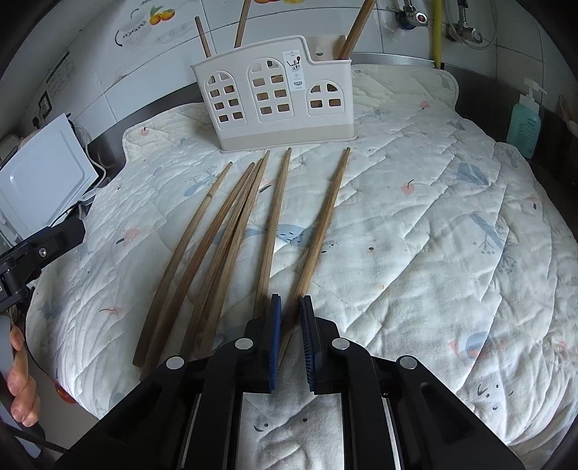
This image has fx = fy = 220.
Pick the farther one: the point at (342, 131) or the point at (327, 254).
The point at (342, 131), by depth.
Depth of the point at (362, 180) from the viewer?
19.4 cm.
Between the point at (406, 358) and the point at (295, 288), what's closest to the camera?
Should be the point at (406, 358).
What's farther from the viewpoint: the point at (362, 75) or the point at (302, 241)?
Looks like the point at (362, 75).
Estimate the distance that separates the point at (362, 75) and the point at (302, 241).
Estimated: 37.0 cm.
